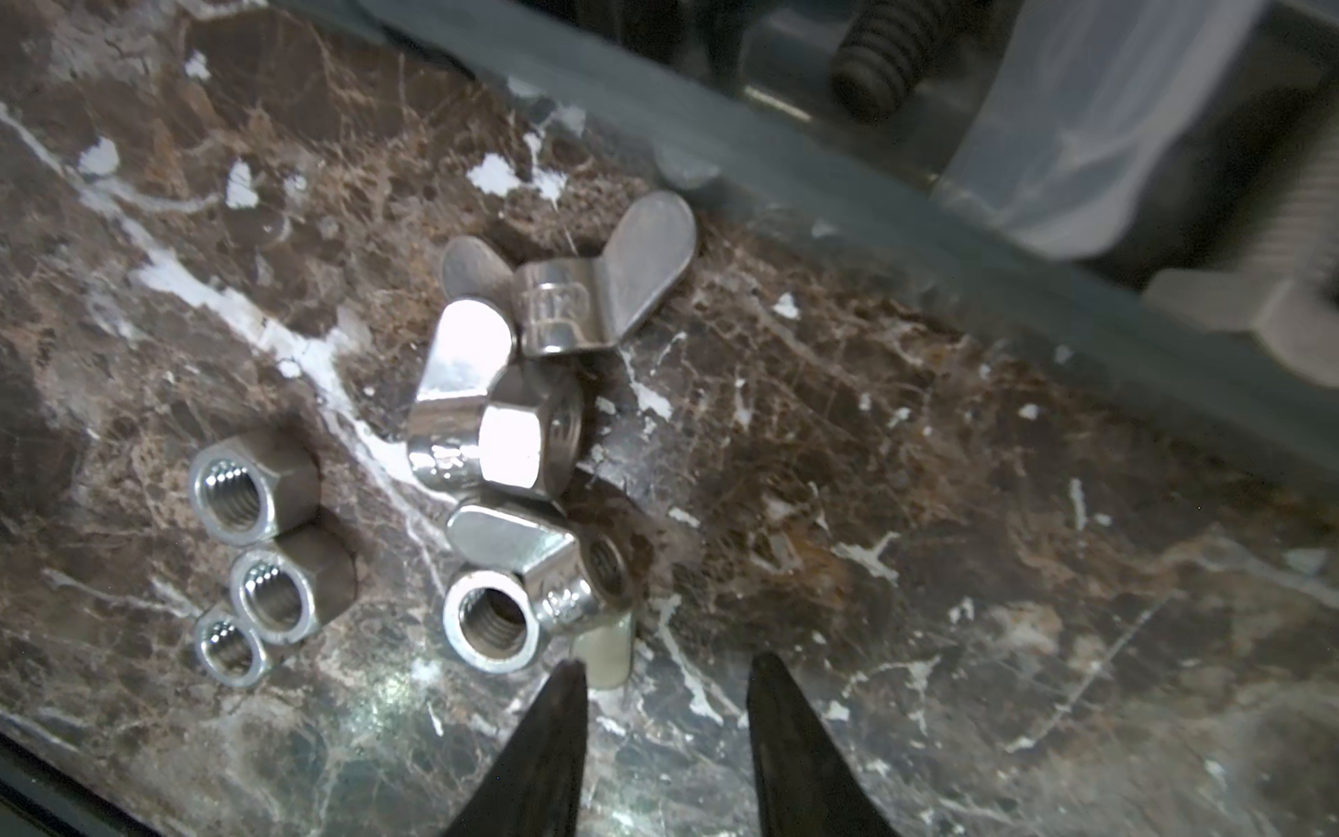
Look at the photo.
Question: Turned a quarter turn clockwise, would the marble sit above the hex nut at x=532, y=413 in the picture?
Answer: No

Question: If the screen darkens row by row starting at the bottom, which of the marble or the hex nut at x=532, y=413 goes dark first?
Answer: The marble

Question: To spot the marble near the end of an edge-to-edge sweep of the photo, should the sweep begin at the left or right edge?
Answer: Left

